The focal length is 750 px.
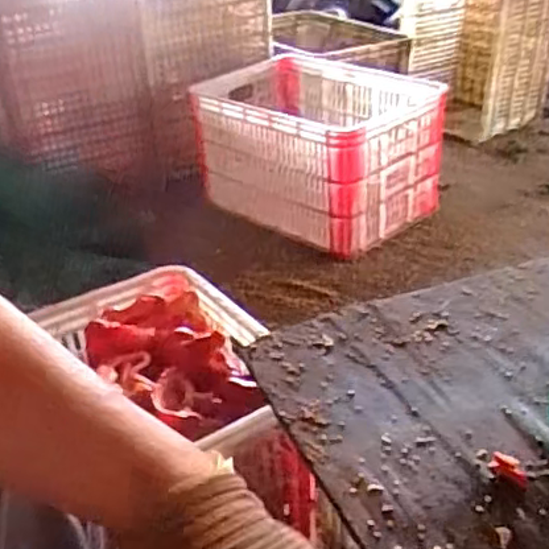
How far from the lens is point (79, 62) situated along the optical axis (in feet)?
5.465

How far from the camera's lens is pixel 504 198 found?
182.7 cm

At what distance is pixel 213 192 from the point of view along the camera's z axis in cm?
176.5

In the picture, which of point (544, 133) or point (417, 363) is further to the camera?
point (544, 133)

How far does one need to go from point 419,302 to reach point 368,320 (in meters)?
0.063

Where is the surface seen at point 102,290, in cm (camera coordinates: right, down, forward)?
(-23.1, 2.3, 100.6)

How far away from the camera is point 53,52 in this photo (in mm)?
1612

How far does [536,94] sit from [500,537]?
5.767ft

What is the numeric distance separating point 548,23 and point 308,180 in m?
0.868

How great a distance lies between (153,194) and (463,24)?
0.993 metres

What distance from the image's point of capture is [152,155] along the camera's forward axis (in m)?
1.828

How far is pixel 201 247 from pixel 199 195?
12.0 centimetres

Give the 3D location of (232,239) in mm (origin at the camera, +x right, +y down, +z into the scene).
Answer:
(-98, -79, 1769)

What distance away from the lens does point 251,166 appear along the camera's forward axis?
5.335ft

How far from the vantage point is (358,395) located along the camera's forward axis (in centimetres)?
68.1

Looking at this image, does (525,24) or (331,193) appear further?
(525,24)

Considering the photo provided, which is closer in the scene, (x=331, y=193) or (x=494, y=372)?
(x=494, y=372)

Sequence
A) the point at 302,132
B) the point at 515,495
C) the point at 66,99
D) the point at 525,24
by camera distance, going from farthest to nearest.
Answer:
the point at 525,24 → the point at 66,99 → the point at 302,132 → the point at 515,495

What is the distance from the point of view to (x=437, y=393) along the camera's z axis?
68.3 centimetres

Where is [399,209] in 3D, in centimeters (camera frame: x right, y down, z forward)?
(26.6, -13.7, 162.9)

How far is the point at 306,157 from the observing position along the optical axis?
1508 mm

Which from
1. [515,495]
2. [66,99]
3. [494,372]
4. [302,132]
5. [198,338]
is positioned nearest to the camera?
[515,495]

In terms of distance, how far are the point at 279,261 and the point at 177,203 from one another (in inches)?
11.68
